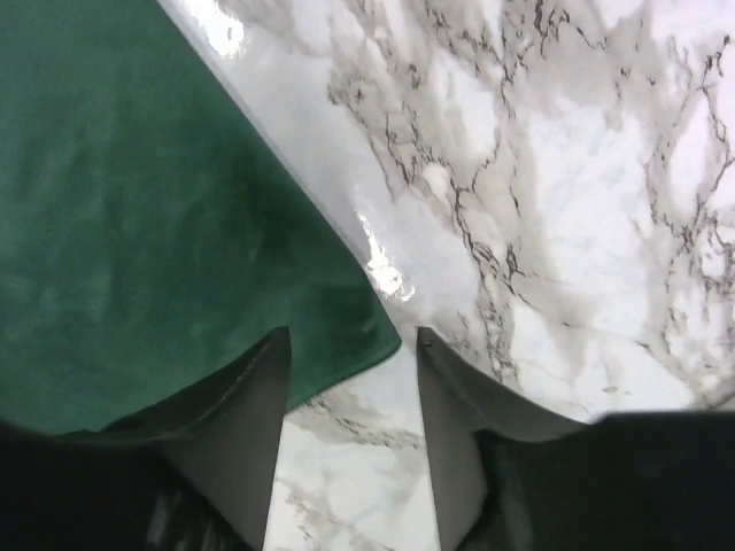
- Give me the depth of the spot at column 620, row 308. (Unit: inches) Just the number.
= 8.8
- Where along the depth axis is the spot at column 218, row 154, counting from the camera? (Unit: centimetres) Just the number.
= 15.6
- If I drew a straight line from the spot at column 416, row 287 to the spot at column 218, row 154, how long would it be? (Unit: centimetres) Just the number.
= 9.4
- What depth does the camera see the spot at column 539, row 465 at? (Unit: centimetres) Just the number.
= 4.6
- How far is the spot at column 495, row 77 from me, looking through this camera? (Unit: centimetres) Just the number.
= 16.8
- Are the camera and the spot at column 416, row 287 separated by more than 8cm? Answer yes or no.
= yes
